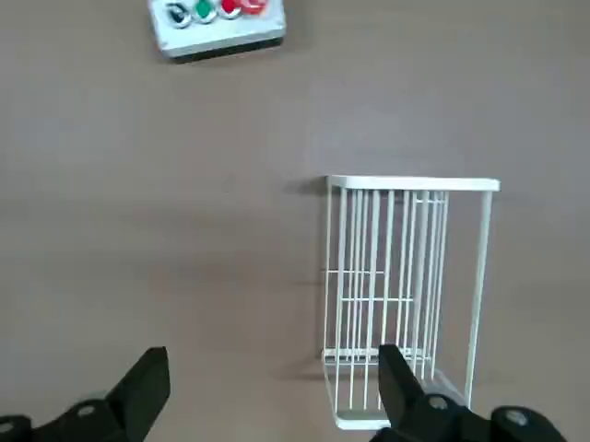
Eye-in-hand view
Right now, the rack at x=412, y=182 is 29.3 centimetres from the gripper tips.
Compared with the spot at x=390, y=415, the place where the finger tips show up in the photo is higher.
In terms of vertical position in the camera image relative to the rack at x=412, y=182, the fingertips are further down.
